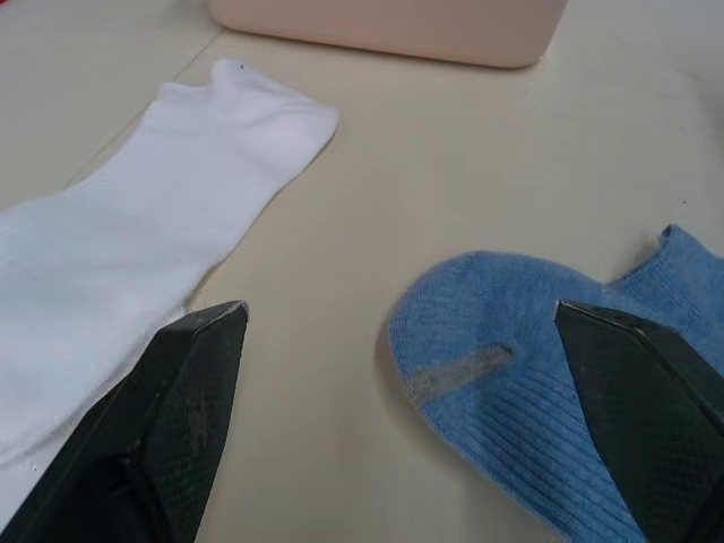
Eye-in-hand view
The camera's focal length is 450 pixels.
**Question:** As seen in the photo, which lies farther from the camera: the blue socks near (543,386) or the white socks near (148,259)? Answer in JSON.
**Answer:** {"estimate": "white socks"}

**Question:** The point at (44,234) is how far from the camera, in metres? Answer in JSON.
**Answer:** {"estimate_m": 0.154}

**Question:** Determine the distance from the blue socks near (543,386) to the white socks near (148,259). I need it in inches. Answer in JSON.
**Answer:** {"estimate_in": 5.2}

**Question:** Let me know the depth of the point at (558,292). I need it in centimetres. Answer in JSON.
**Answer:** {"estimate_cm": 14.2}

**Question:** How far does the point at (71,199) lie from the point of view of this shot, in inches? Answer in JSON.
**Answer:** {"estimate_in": 6.8}

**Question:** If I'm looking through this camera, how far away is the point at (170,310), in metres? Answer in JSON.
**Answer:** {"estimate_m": 0.146}

